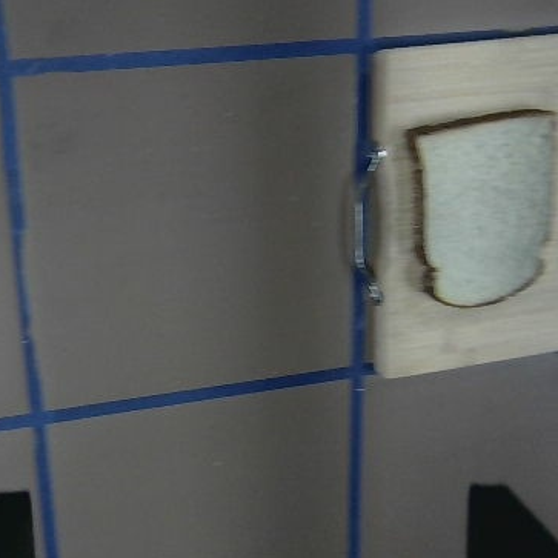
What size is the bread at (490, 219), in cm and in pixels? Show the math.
True span ≈ 13.5 cm
Edge pixels: (480, 117), (498, 300)
Span in the image = √((498 - 480)² + (300 - 117)²) = 184 px
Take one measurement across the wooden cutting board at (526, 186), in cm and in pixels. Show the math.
True span ≈ 23.6 cm
Edge pixels: (526, 37), (526, 354)
Span in the image = 354 - 37 = 317 px
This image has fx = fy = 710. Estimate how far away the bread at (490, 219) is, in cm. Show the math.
Depth = focal length × true span / span in the image = 710 × 13.5 / 184 = 52.1 cm
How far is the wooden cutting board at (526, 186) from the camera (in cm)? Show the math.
Depth = focal length × true span / span in the image = 710 × 23.6 / 317 = 52.9 cm
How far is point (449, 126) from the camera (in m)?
0.48
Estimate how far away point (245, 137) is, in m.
0.48
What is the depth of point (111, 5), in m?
0.44
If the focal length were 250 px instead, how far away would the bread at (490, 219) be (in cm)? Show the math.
Depth = focal length × true span / span in the image = 250 × 13.5 / 184 = 18.3 cm
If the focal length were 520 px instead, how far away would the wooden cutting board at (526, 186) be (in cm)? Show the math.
Depth = focal length × true span / span in the image = 520 × 23.6 / 317 = 38.7 cm
